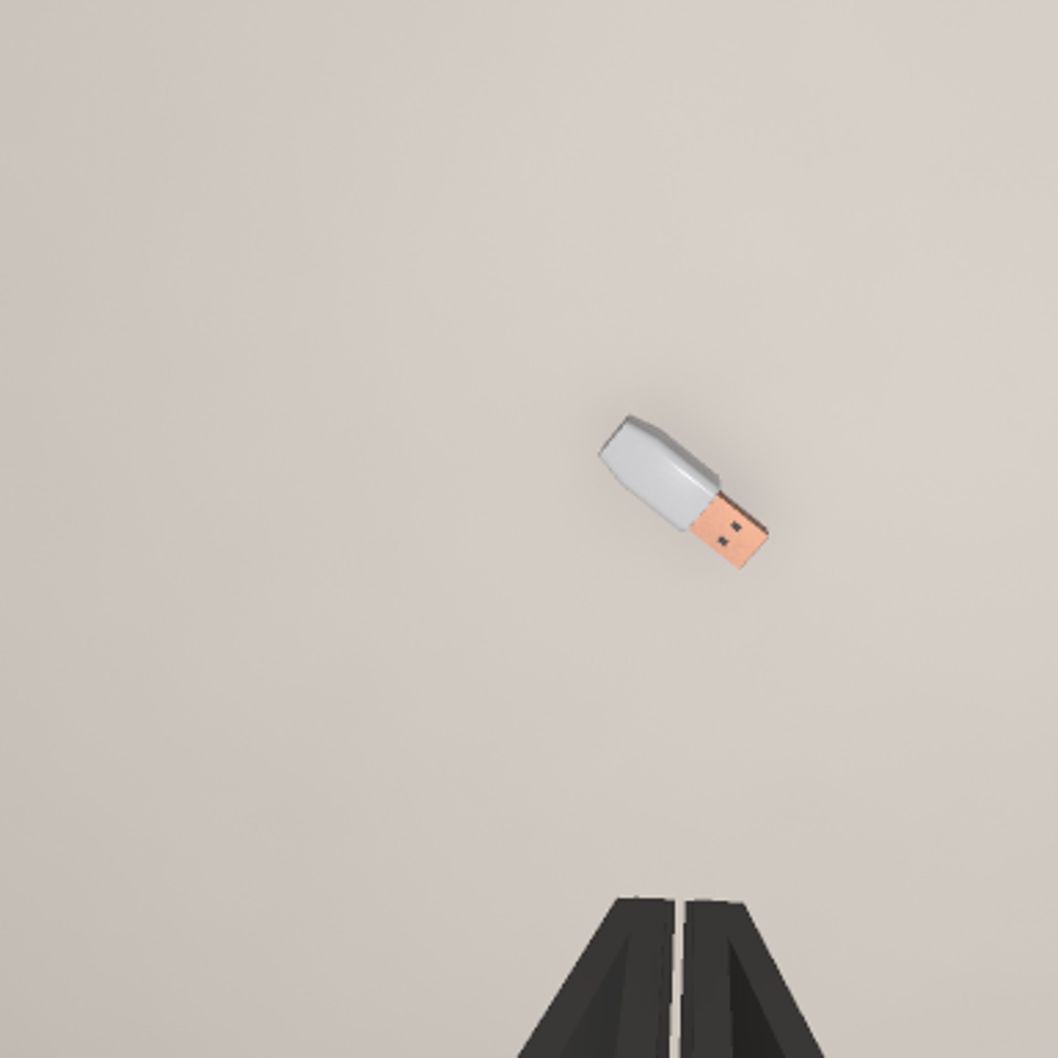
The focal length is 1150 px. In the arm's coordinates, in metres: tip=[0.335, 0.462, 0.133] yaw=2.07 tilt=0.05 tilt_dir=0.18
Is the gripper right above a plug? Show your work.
Plug: pixel (681, 489)
Where the gripper would land: (702, 566)
Error right in the picture ≈ -0.004 m
Error up in the picture ≈ 0.017 m
Picture right, in the arm's axes = (cos(yaw), sin(yaw)) = (cos(2.07), sin(2.07)) = (-0.479, 0.878)
Picture up, in the arm's axes = (-sin(yaw), cos(yaw)) = (-0.878, -0.479)
Move = error right × picture right + error up × picture up = -0.004 × (-0.479, 0.878) + 0.017 × (-0.878, -0.479) = (-0.013, -0.012) m
Goal = tip + move = (0.335, 0.462) + (-0.013, -0.012) = (0.322, 0.450) m
Distance to move = √((-0.013)² + (-0.012)²) = 0.018 m
Lined up (within 0.02 m)? 0.018 < 0.02, so yes
